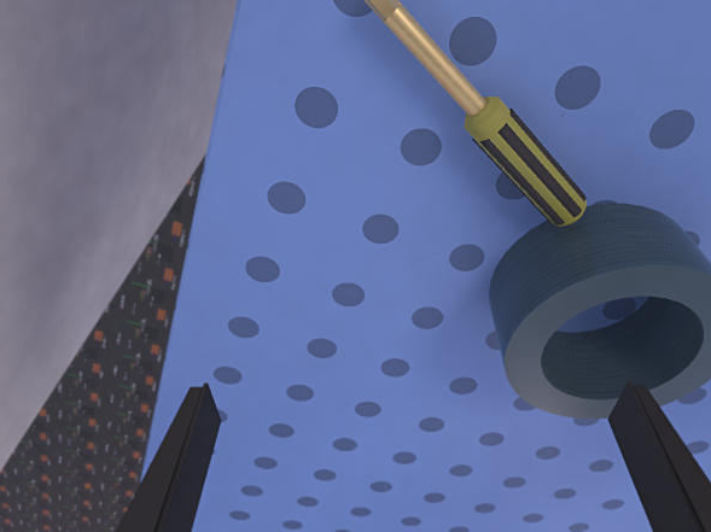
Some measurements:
**How far must I translate sideways so my jaws align with the roll of tape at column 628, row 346? I need it in cm. Just the number. Use signs: + is right.**
13.3

**Please say distance from gripper finger tip until the surface at column 465, row 208. I need it in cm. Just the number.**
14.3

**Nearer to the end effector: the surface at column 663, row 305 or the screwdriver?**
screwdriver

**I need to line up with the surface at column 336, row 169. How far sideways? I need it in cm. Just the number. Positive means right.**
-2.9

